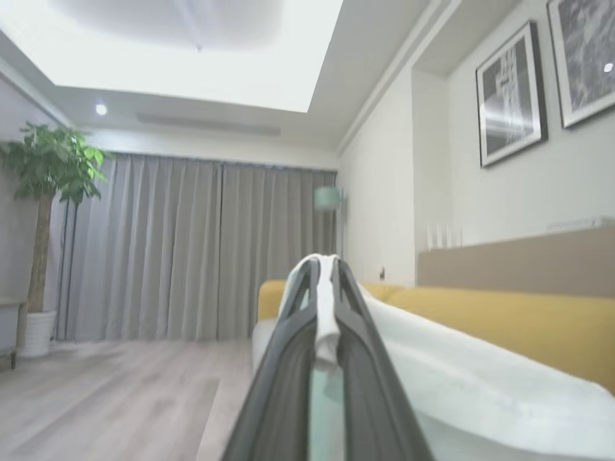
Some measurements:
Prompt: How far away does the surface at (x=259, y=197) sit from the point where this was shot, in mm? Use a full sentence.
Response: In this image, the depth of the surface at (x=259, y=197) is roughly 3728 mm.

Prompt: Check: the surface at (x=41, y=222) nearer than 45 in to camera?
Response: No

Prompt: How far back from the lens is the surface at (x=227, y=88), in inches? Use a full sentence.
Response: From the viewpoint of this photo, the surface at (x=227, y=88) is 117.2 in away.

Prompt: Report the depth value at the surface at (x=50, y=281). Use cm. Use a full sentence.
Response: The estimated depth of the surface at (x=50, y=281) from the camera is 314.4 cm.

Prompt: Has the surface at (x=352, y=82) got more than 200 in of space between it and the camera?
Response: No

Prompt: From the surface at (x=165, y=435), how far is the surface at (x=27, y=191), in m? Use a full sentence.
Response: The direct distance between the surface at (x=165, y=435) and the surface at (x=27, y=191) works out to 2.527 m.

